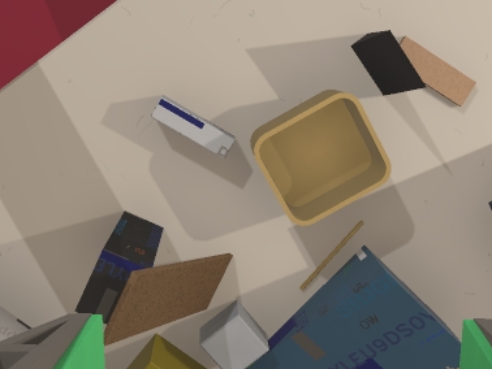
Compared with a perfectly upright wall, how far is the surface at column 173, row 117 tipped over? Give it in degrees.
90
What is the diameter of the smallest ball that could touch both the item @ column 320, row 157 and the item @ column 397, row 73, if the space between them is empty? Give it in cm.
2.3
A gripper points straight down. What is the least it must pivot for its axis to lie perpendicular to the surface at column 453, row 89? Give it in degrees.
0
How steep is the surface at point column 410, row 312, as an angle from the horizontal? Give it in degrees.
26
